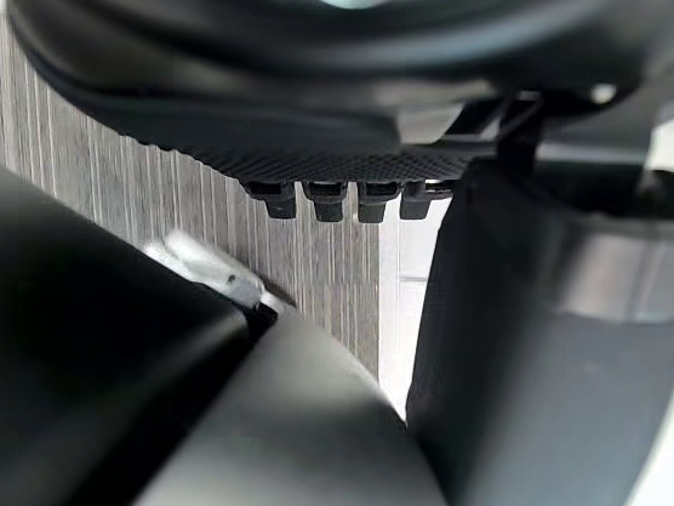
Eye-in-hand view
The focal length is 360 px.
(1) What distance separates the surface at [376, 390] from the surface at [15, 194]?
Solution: 8.1 cm
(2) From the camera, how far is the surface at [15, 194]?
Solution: 6.9 cm
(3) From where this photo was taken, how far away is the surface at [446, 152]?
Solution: 7.2 cm
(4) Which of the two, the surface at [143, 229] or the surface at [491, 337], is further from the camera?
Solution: the surface at [143, 229]
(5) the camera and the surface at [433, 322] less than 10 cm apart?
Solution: yep
